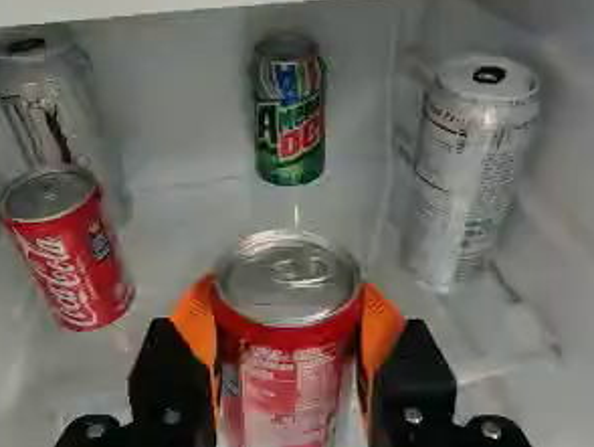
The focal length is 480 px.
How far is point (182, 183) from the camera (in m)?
0.470
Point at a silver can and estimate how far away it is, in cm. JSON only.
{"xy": [43, 102], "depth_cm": 32.8}
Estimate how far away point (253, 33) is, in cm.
41.9
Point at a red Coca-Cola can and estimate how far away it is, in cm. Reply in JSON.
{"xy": [69, 251], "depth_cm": 29.2}
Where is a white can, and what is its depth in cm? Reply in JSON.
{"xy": [469, 174], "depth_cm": 29.2}
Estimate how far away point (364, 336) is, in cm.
15.9
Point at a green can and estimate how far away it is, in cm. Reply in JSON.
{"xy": [289, 110], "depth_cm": 42.0}
